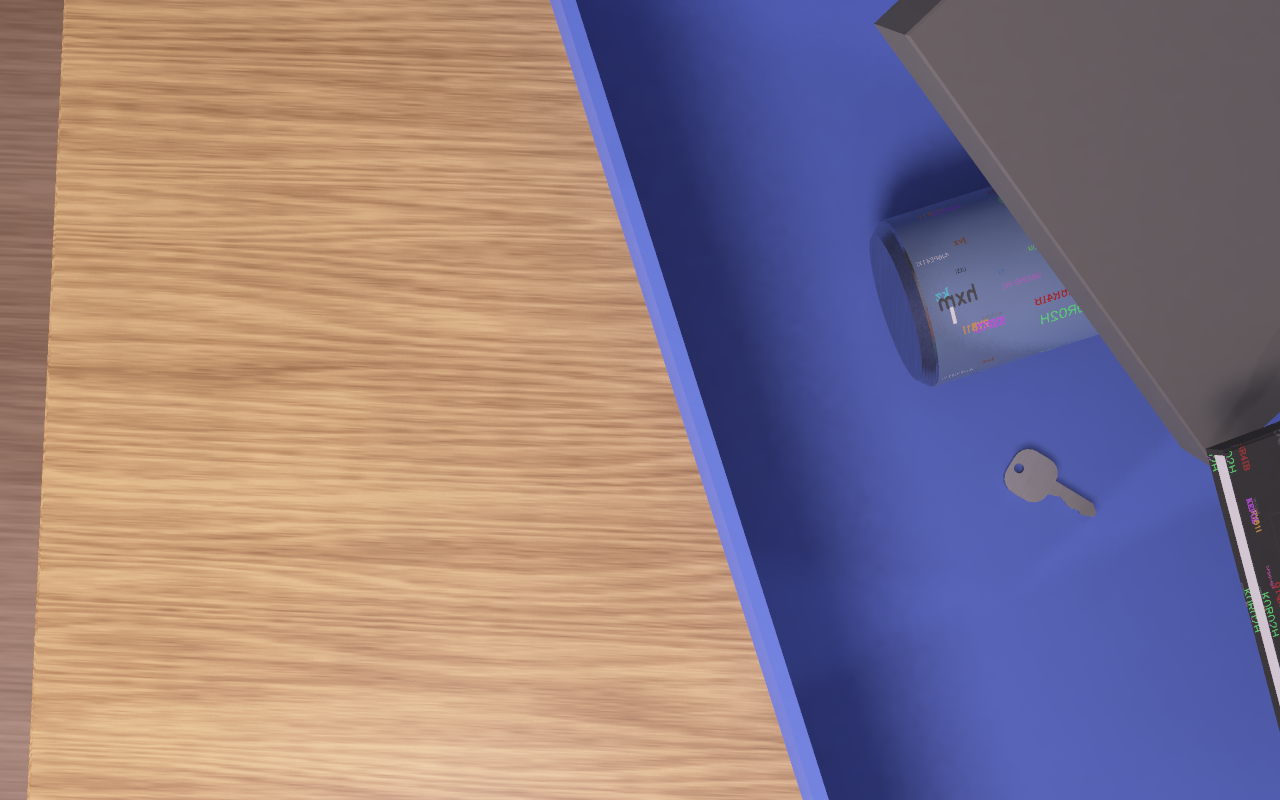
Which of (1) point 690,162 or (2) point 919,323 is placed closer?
(2) point 919,323

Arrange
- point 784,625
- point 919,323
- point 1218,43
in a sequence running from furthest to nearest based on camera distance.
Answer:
point 784,625
point 919,323
point 1218,43

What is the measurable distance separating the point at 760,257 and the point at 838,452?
0.084m

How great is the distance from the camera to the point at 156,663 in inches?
24.52

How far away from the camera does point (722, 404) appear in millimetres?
622

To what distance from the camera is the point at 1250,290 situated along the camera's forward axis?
542 millimetres

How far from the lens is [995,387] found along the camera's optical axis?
0.622 meters

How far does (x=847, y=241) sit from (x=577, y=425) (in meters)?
0.132

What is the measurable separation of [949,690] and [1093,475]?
10.4 centimetres

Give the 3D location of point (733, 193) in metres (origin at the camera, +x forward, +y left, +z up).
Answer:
(0.623, -0.038, 0.083)

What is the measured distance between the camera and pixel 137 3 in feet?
2.059

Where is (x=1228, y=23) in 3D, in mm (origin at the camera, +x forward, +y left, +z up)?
(498, -189, 121)

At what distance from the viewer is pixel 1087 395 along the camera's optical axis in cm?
62.2

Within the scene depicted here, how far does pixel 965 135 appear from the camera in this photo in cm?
49.7

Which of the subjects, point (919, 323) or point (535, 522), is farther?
point (535, 522)

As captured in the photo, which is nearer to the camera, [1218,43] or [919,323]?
[1218,43]

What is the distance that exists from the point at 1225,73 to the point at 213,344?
0.392 meters

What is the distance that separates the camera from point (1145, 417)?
62.2 centimetres

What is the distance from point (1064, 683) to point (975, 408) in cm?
11.6

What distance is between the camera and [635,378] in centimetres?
62.5

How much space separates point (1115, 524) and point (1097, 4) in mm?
228

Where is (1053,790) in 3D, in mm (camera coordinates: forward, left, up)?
(619, -165, -156)

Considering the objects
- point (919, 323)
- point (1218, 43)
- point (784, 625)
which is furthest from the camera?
point (784, 625)
